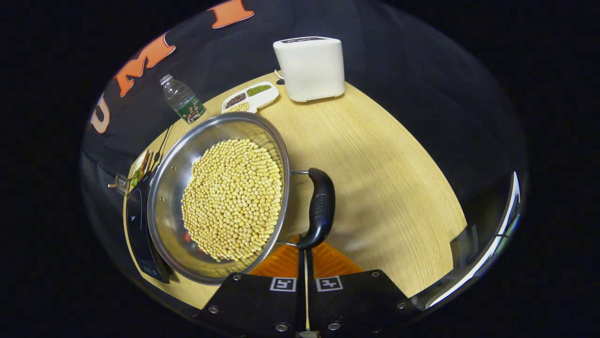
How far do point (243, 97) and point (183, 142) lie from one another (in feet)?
0.756

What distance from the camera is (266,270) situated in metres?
0.081

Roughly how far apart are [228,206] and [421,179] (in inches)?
11.21

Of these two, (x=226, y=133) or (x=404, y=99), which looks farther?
(x=404, y=99)

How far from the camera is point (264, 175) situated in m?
0.201

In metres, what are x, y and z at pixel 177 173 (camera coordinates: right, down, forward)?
(-0.245, 0.001, 0.226)

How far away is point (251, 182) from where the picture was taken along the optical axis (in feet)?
0.662

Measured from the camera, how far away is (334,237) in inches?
6.36

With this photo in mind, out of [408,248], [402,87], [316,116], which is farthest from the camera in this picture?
[402,87]

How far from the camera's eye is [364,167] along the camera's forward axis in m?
0.197

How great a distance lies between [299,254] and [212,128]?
0.258 m

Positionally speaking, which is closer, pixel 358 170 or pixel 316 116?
pixel 358 170

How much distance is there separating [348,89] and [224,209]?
37.5 centimetres

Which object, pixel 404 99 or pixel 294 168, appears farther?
pixel 404 99

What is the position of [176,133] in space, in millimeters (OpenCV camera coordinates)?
(-458, -165, 397)

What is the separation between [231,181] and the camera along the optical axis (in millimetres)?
211

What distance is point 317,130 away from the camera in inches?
9.67

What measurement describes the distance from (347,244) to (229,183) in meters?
0.188

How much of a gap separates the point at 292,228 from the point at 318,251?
72 mm

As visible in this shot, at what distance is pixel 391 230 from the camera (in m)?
0.149

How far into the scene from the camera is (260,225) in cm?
17.2

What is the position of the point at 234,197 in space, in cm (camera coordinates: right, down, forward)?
(-9.5, 4.0, 19.9)

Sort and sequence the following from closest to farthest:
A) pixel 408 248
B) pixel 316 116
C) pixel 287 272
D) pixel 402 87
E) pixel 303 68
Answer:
pixel 287 272 → pixel 408 248 → pixel 303 68 → pixel 316 116 → pixel 402 87
